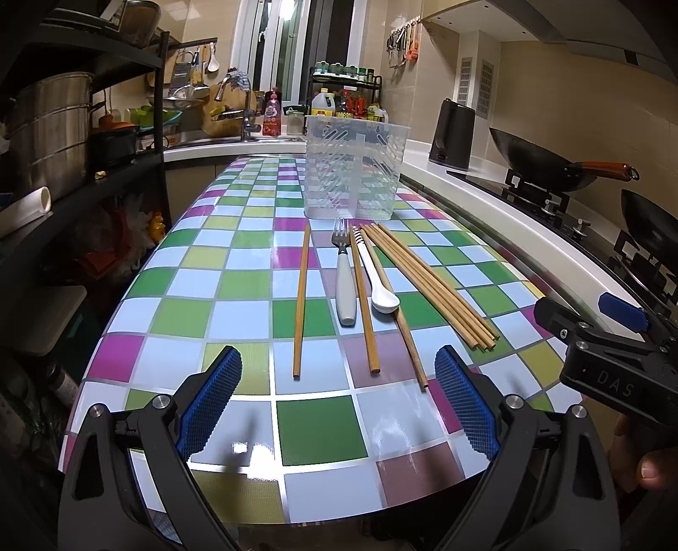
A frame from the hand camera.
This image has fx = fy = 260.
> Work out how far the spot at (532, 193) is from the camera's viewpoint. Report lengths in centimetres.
around 53.2 centimetres
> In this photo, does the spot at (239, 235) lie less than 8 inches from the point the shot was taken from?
no
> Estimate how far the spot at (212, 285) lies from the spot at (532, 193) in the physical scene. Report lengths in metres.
around 0.741 metres
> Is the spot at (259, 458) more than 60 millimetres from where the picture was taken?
yes
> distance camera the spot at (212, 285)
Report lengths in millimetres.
around 224 millimetres
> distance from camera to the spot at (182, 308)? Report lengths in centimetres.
around 19.1 centimetres
